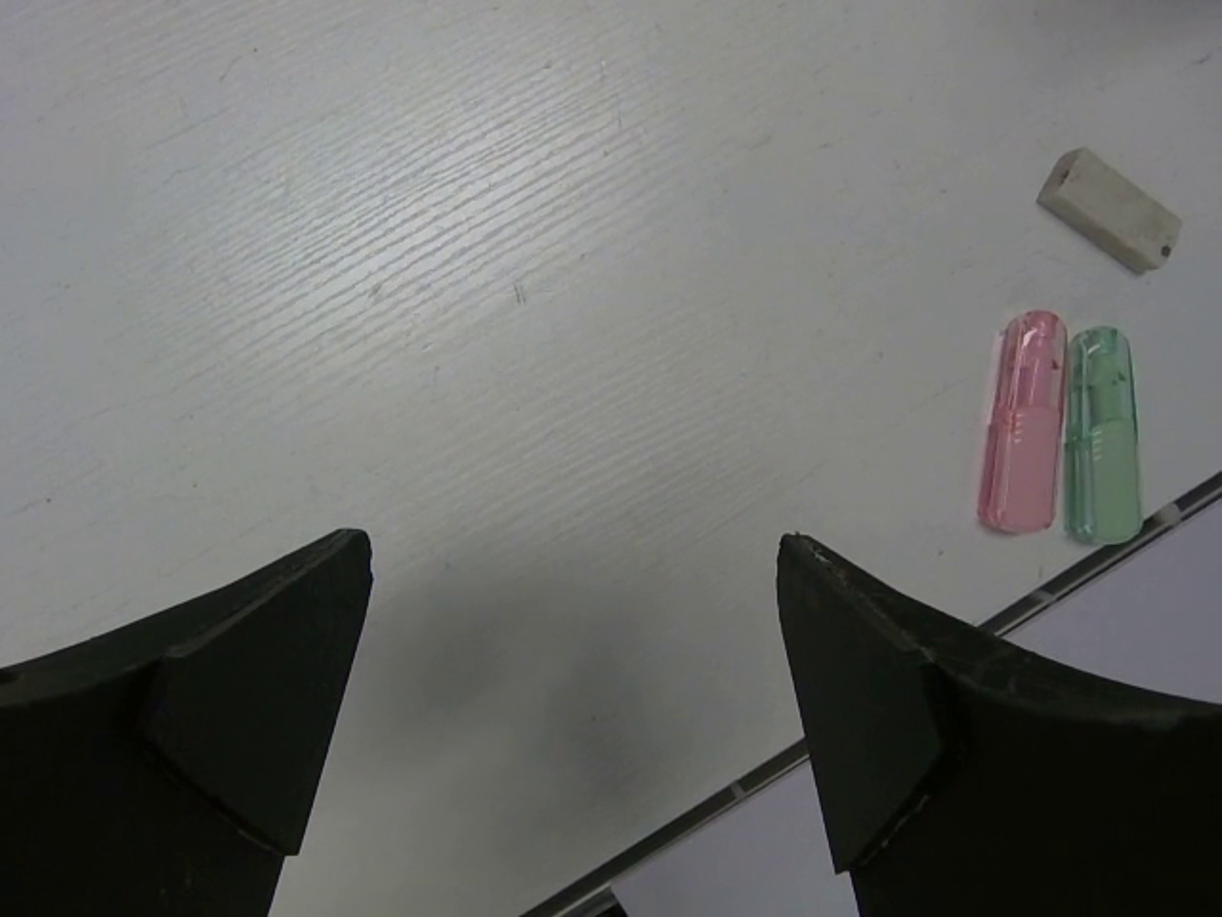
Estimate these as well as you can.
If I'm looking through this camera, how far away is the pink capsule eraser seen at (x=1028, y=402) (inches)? Roughly 11.2 in from the viewpoint.
